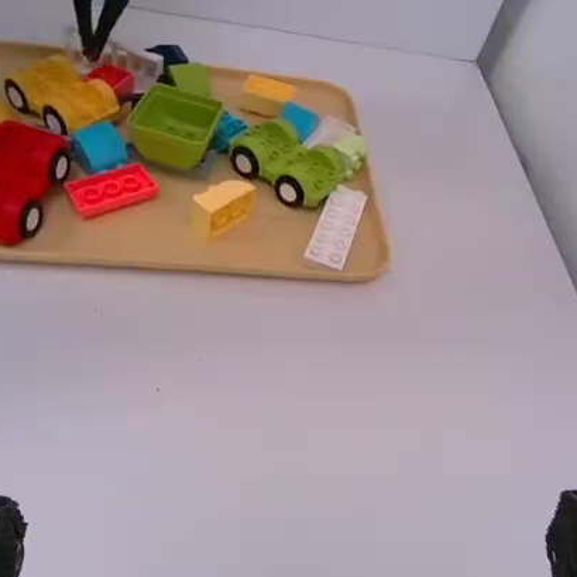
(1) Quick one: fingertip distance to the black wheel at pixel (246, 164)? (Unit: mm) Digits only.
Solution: 417
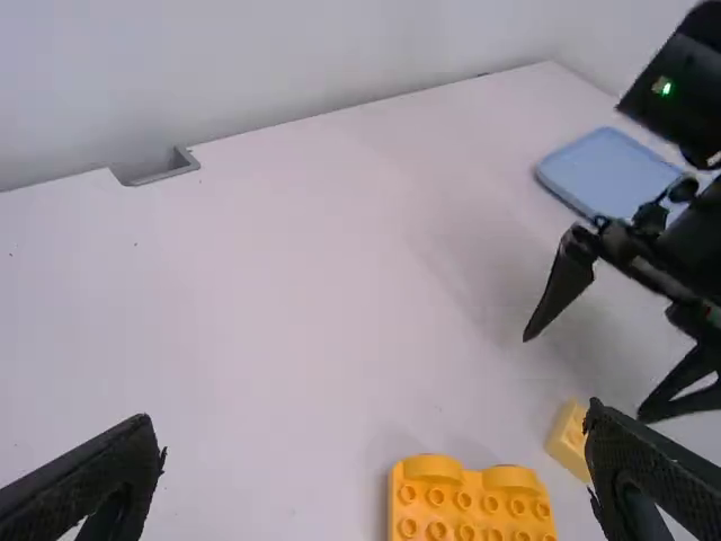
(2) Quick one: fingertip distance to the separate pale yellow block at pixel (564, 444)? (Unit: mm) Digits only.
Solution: 238
